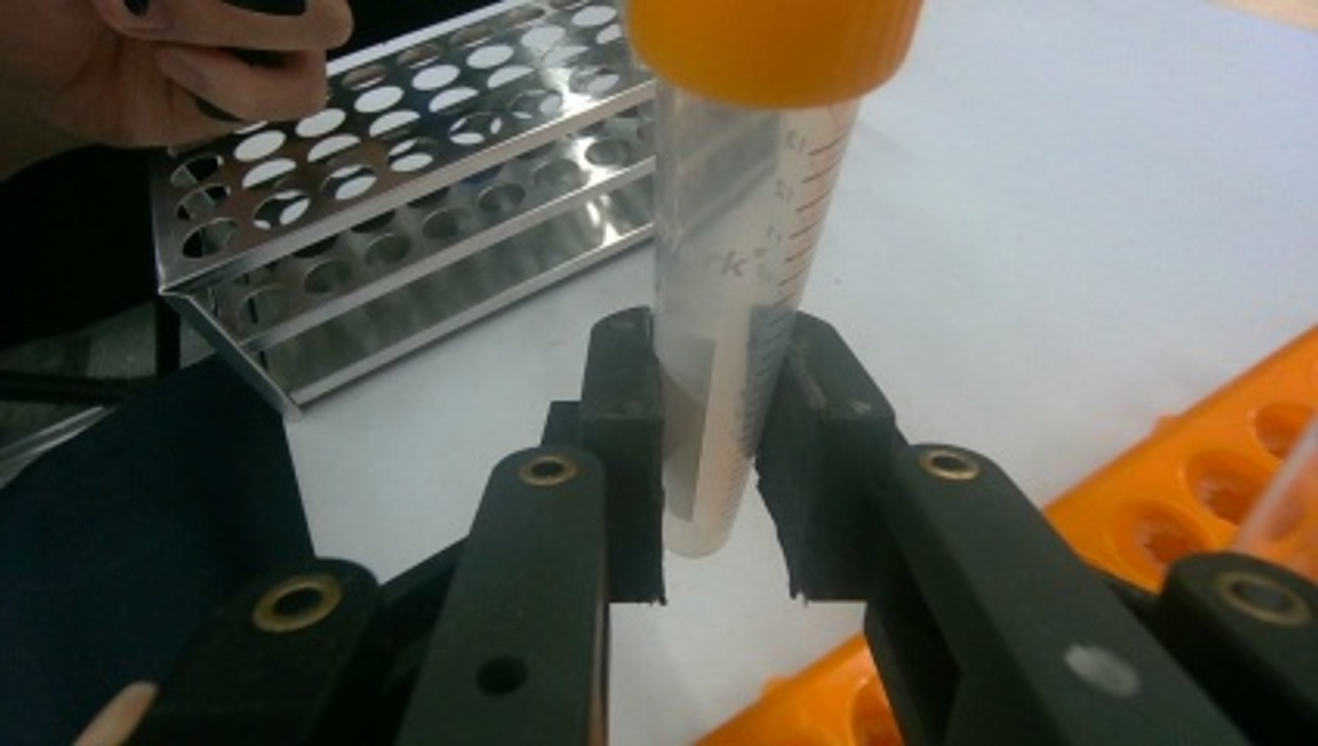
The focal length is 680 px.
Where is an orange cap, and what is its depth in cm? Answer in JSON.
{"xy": [756, 54], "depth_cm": 5.0}
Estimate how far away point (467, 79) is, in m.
0.259
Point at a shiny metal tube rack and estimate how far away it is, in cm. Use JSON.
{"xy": [486, 212], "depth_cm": 25.4}
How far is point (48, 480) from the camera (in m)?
0.297
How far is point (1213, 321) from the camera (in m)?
0.228
